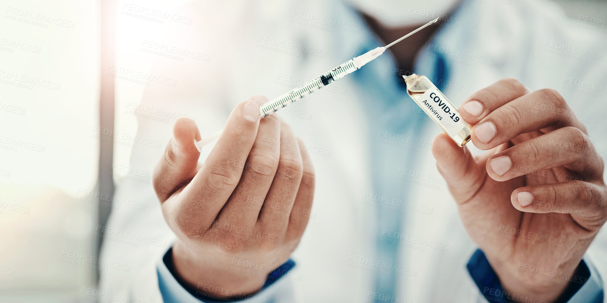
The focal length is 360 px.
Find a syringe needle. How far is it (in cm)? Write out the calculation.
Location: (316, 83)
Opposite edges: (196, 147), (436, 20)
Apparent span = sqrt((436 - 196)**2 + (147 - 20)**2) = 272 px
Physical span ~ 14.5 cm
Distance from the camera = focal length * physical span / apparent span = 360 * 14.5 / 272 = 19.2 cm
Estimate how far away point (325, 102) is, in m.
0.230
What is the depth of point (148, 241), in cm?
22.7
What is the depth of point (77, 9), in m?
0.238
